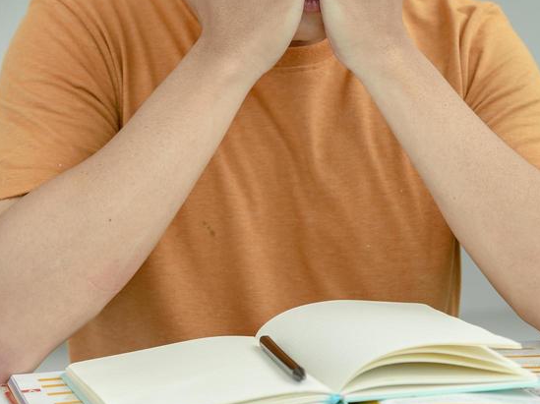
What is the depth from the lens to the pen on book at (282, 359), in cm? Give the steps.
Edges: (259, 336), (304, 379)
Physical size parallel to the image plane: about 3.9 cm
Apparent size = sqrt((304 - 259)^2 + (379 - 336)^2) = 62 px
Focal length: about 1450 px
Distance from the camera = focal length * physical size / apparent size = 1450 * 3.9 / 62 = 91.2 cm
